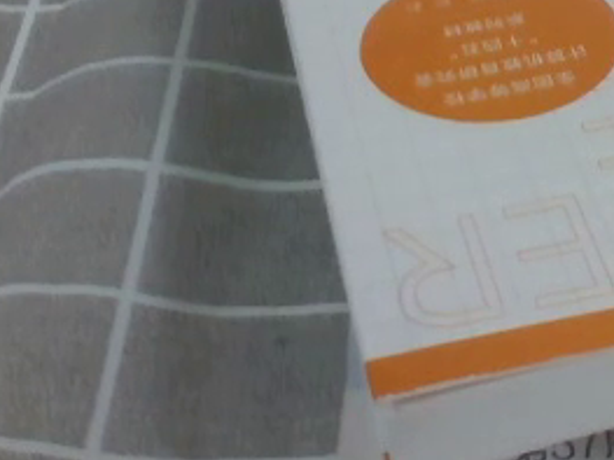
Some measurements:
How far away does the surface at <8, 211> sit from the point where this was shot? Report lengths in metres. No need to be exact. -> 0.33 m from the camera.
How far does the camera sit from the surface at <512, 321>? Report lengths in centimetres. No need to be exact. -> It's 22 cm away.
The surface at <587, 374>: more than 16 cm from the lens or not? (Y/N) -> Y
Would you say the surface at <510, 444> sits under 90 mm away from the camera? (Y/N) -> N
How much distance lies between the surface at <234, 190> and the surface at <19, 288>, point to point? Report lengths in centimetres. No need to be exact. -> 5 cm or so.
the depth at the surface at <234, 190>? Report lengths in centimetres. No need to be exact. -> Somewhere near 32 cm.
